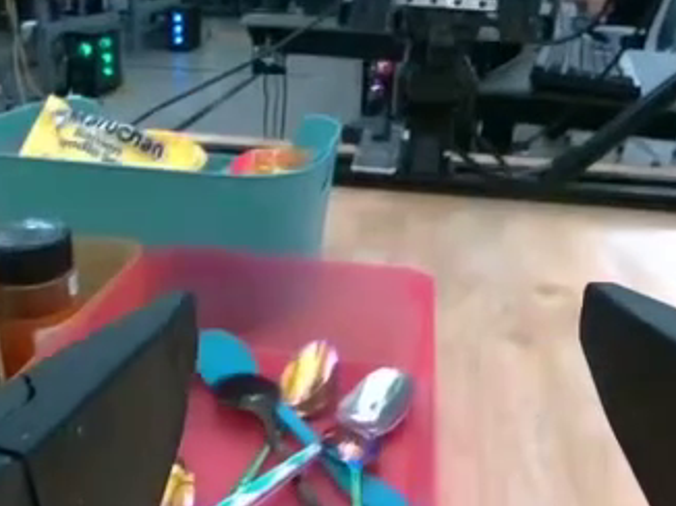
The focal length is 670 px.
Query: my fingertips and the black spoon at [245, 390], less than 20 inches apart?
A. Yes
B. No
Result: A. Yes
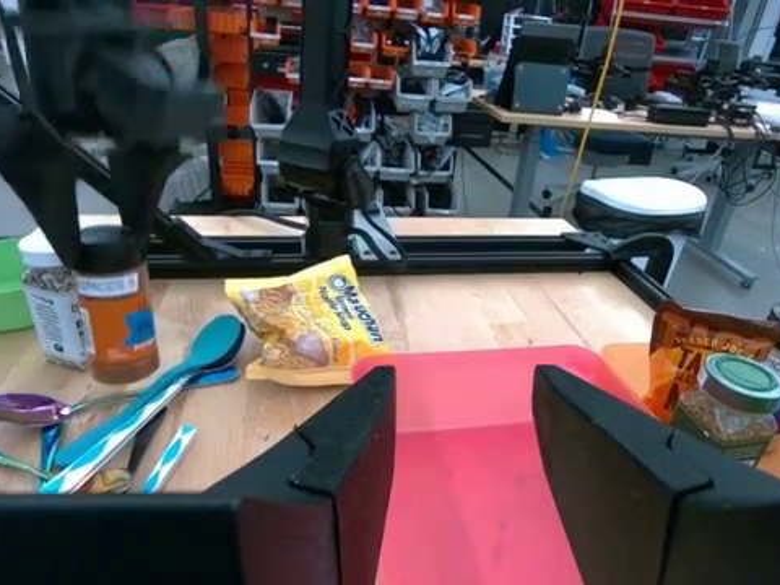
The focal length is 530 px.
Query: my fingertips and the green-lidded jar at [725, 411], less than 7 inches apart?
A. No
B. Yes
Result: A. No
